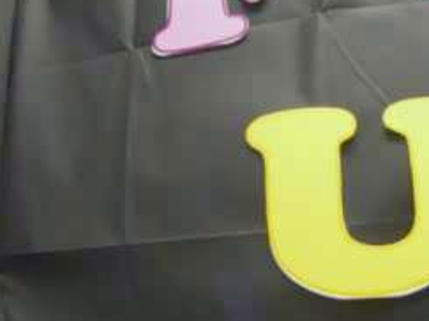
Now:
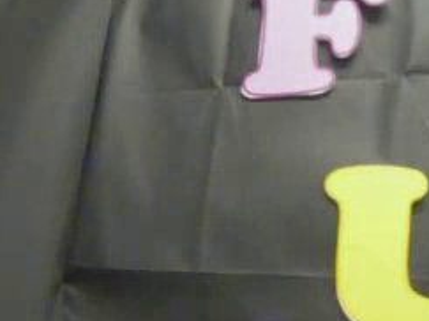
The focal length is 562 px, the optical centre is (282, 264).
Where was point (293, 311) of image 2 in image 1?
[232, 273]
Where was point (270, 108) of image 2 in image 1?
[184, 63]
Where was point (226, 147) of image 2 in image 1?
[142, 109]
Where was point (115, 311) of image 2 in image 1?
[53, 295]
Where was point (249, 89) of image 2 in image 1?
[160, 46]
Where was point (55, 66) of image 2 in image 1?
out of view
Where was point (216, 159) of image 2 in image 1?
[132, 124]
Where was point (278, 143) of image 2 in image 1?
[194, 99]
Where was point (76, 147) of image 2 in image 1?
out of view
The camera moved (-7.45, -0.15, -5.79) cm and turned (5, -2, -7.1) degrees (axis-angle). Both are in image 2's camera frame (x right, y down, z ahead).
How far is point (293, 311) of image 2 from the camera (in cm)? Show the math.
Same point in image 1: (232, 273)
Lens distortion: too large to triangulate
Depth ≈ 93.8 cm
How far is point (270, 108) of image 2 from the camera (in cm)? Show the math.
Same point in image 1: (184, 63)
Lens distortion: too large to triangulate
Depth ≈ 104.3 cm
